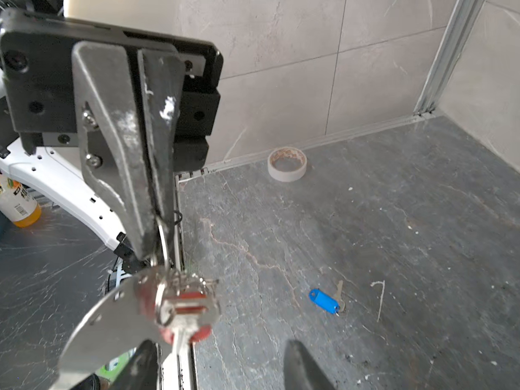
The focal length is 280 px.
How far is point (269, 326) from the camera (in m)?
0.46
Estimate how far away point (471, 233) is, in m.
0.52
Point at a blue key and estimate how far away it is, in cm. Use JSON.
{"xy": [324, 301], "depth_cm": 46.8}
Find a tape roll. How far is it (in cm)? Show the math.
Pixel: (287, 163)
Endpoints: (267, 164), (307, 164)
Size in pixels = 307 - 267 = 40 px
Physical size: about 9.3 cm
Depth = focal length * physical size / size in pixels = 280 * 9.3 / 40 = 65.1 cm
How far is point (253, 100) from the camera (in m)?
0.70
